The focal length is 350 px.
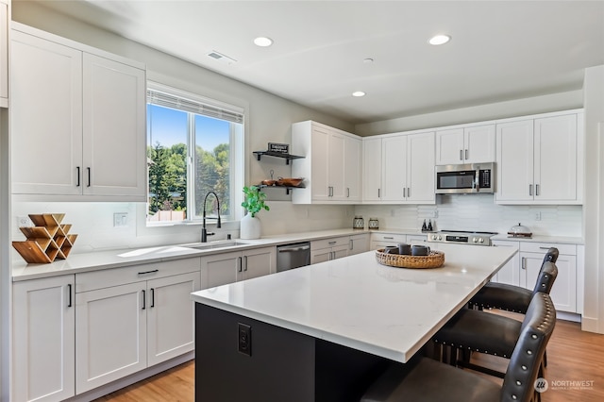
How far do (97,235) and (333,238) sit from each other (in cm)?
262

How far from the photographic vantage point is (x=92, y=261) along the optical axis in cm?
227

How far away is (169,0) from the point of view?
7.76 feet

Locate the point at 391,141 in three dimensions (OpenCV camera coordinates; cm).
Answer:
(135, -91, 526)

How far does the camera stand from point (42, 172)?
85.2 inches

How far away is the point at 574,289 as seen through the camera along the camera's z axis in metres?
3.72

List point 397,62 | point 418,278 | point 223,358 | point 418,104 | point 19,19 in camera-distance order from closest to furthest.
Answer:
1. point 223,358
2. point 418,278
3. point 19,19
4. point 397,62
5. point 418,104

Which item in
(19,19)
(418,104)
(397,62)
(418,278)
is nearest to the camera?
(418,278)

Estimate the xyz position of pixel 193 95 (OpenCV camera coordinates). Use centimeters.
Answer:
(-107, -104, 342)

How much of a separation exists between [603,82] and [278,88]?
11.0ft

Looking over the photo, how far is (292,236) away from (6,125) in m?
2.85

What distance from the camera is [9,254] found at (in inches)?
74.3

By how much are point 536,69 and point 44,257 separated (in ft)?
14.9

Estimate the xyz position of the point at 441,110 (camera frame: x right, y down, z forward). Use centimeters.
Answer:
(206, -133, 512)

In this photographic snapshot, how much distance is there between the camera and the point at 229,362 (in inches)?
54.7

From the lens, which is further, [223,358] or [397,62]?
[397,62]

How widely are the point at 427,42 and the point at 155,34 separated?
227 centimetres

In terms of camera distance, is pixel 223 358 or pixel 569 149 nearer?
pixel 223 358

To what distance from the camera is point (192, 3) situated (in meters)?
2.40

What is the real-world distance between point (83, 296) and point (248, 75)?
2613 millimetres

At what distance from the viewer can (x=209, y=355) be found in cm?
146

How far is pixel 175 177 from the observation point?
3.36 metres

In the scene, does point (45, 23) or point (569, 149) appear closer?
point (45, 23)
